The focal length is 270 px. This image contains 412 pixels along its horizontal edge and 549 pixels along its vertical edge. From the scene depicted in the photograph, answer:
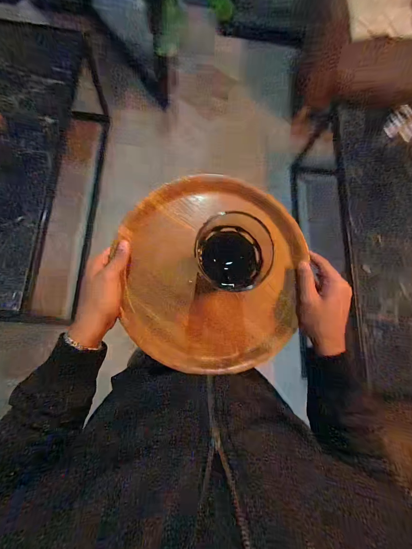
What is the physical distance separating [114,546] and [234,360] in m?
0.252

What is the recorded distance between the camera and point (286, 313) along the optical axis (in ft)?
1.356

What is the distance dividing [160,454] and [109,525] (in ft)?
0.293

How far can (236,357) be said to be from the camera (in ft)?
1.309

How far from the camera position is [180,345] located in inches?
15.62

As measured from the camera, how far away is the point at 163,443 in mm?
384

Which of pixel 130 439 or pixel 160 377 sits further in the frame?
pixel 160 377

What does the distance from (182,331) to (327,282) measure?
0.717ft

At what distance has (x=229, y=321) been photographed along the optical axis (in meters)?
0.411

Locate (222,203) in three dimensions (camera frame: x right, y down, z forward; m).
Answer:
(0.026, -0.112, 0.431)

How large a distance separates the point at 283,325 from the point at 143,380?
227mm

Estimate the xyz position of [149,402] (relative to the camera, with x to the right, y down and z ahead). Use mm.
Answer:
(-84, 189, 400)

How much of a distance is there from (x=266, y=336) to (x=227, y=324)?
6.1 centimetres

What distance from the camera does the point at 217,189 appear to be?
42.9 centimetres

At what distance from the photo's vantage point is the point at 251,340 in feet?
1.320

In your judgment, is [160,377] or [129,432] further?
[160,377]

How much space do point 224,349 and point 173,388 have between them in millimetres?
102

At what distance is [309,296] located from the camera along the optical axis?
0.383m

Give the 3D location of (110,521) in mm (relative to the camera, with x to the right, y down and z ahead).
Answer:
(-114, 294, 321)

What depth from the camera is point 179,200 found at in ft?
1.383
